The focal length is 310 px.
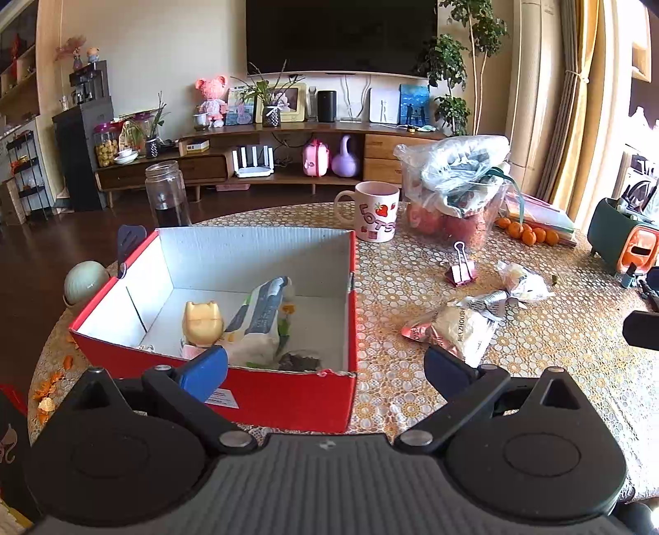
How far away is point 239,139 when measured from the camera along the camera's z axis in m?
1.79

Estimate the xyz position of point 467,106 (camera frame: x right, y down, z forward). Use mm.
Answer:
(874, -1036, 1558)

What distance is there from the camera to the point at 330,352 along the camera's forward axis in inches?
13.84

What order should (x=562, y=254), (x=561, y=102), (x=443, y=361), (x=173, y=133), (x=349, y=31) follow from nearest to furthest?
1. (x=443, y=361)
2. (x=562, y=254)
3. (x=561, y=102)
4. (x=349, y=31)
5. (x=173, y=133)

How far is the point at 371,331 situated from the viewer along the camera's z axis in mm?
383

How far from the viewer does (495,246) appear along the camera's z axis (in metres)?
0.56

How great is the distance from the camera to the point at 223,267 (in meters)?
0.41

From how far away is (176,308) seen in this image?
1.338ft

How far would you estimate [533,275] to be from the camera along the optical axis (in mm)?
399

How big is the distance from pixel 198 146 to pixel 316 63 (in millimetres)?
909

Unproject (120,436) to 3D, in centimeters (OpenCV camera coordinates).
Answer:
(-4.6, 3.6, 5.1)

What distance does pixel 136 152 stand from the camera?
180.1 cm

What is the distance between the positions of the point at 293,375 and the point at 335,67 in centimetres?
193.9

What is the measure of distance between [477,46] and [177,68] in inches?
77.69

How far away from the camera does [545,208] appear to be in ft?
2.01

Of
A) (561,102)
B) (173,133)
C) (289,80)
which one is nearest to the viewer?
(561,102)

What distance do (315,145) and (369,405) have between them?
1676 mm

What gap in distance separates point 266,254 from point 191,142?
1.76 meters

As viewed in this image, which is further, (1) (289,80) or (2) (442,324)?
(1) (289,80)

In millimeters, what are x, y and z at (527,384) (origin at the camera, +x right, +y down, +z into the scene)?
(61, 33, 74)

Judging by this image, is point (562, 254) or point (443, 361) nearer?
point (443, 361)

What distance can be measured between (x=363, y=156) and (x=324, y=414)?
1648mm

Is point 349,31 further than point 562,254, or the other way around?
point 349,31
